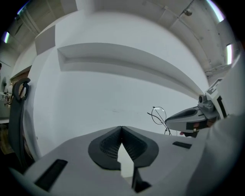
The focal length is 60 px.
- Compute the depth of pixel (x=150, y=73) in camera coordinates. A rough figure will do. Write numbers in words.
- four hundred twenty-nine millimetres
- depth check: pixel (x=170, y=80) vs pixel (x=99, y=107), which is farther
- pixel (x=170, y=80)
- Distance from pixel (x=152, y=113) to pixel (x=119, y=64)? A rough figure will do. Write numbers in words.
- four hundred forty-nine millimetres
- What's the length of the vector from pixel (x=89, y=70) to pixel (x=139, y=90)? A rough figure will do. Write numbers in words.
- three hundred eighty-six millimetres
